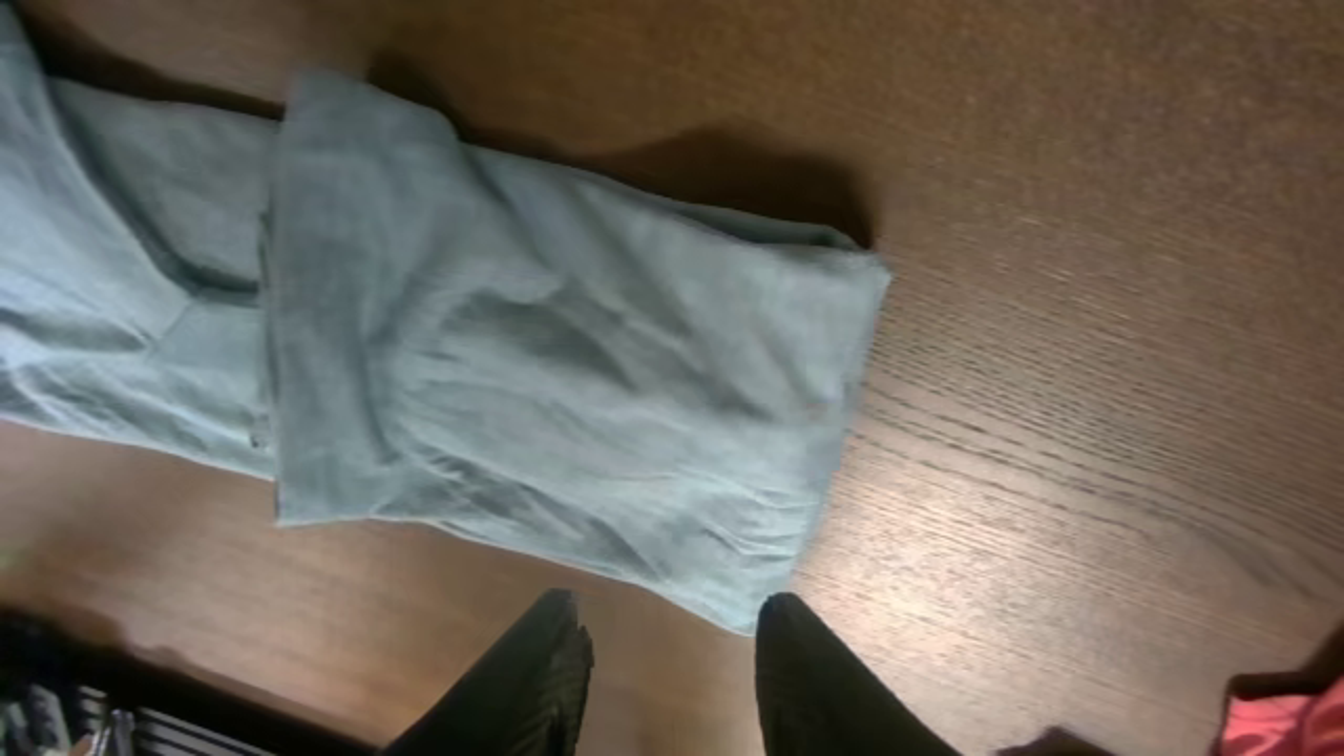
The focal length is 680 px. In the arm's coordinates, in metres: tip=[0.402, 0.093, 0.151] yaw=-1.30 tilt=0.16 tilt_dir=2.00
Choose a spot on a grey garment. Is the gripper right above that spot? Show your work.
Grey garment: pixel (568, 353)
Where the gripper would land: (739, 296)
Offset right in the picture ≈ -0.057 m
Offset up in the picture ≈ -0.024 m
Picture right, in the arm's axes = (cos(yaw), sin(yaw)) = (cos(-1.30), sin(-1.30)) = (0.267, -0.964)
Picture up, in the arm's axes = (-sin(yaw), cos(yaw)) = (0.964, 0.267)
Move = offset right · picture right + offset up · picture up = -0.057 · (0.267, -0.964) + (-0.024) · (0.964, 0.267) = (-0.038, 0.049) m
New position = tip + move = (0.402, 0.093) + (-0.038, 0.049) = (0.364, 0.142) m
Distance to move = √((-0.038)² + 0.049²) = 0.062 m
Lined up (within 0.02 m)? 0.062 ≥ 0.02, so no
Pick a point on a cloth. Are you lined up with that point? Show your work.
Cloth: pixel (1286, 725)
Where the gripper would land: (739, 296)
Offset right in the picture ≈ 0.226 m
Offset up in the picture ≈ -0.169 m
Picture right, in the arm's axes = (cos(yaw), sin(yaw)) = (cos(-1.30), sin(-1.30)) = (0.267, -0.964)
Picture up, in the arm's axes = (-sin(yaw), cos(yaw)) = (0.964, 0.267)
Move = offset right · picture right + offset up · picture up = 0.226 · (0.267, -0.964) + (-0.169) · (0.964, 0.267) = (-0.103, -0.263) m
New position = tip + move = (0.402, 0.093) + (-0.103, -0.263) = (0.299, -0.170) m
Distance to move = √((-0.103)² + (-0.263)²) = 0.282 m
Lined up (within 0.02 m)? 0.282 ≥ 0.02, so no
